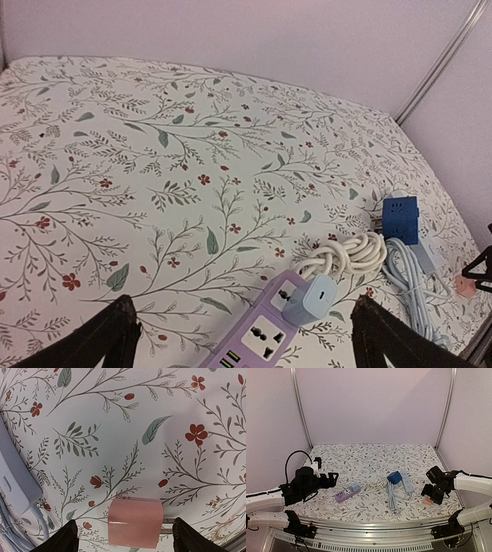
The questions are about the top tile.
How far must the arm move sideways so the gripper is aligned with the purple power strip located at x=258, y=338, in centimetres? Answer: 1.2 centimetres to the right
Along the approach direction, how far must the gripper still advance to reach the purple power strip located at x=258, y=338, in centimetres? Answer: Approx. 6.6 centimetres
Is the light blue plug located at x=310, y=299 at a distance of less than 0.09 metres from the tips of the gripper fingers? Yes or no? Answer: No
